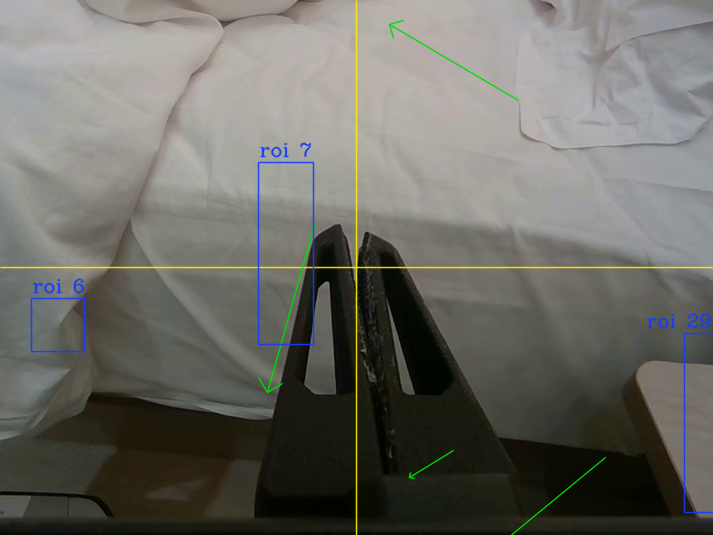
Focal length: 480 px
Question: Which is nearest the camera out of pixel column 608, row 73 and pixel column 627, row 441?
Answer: pixel column 608, row 73

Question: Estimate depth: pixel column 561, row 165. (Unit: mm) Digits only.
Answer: 347

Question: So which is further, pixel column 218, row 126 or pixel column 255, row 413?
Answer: pixel column 255, row 413

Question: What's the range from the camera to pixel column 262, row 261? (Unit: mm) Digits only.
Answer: 339

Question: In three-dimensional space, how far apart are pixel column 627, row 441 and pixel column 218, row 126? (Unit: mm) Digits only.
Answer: 453

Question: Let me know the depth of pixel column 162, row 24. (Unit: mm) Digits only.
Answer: 396

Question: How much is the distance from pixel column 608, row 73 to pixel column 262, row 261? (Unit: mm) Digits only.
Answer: 308

